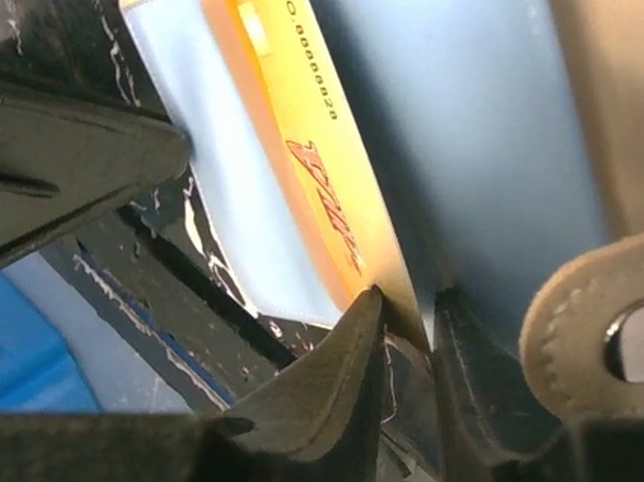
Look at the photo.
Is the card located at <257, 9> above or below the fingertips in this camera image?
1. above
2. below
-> 1. above
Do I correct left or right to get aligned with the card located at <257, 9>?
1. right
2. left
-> 2. left
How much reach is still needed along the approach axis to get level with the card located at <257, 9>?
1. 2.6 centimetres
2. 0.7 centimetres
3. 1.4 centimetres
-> 1. 2.6 centimetres
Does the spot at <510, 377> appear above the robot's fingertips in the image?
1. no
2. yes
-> 1. no
